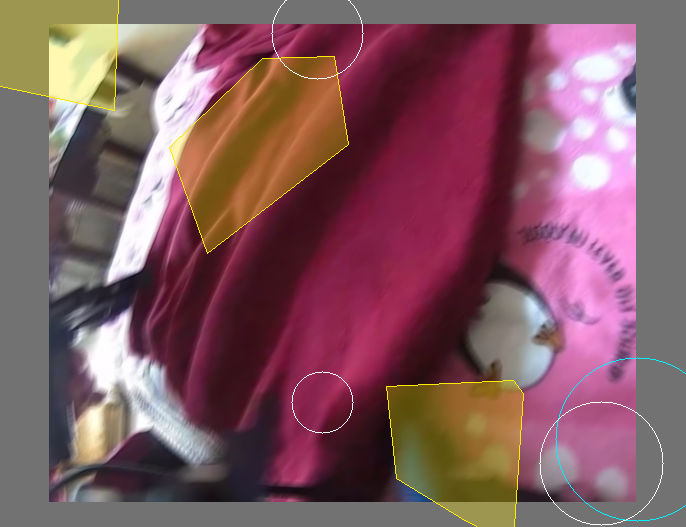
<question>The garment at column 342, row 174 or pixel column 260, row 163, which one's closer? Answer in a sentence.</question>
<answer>When pixel column 260, row 163 and the garment at column 342, row 174 are compared by distance to the camera, the closer is the garment at column 342, row 174.</answer>
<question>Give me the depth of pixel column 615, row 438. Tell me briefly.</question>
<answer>The depth of pixel column 615, row 438 is 6.5cm.</answer>
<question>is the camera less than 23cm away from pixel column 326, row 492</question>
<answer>Yes.</answer>
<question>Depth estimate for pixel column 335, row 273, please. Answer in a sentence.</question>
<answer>Seen from the camera, pixel column 335, row 273 lies at a depth of 14.9cm.</answer>
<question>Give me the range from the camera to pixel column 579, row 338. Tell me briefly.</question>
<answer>Pixel column 579, row 338 is at a depth of 8.3cm.</answer>
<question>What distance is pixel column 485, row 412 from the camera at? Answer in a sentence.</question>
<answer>Along the camera's viewing axis, pixel column 485, row 412 is 9.5cm out.</answer>
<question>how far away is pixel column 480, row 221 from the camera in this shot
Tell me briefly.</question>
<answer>The depth of pixel column 480, row 221 is 10.9cm.</answer>
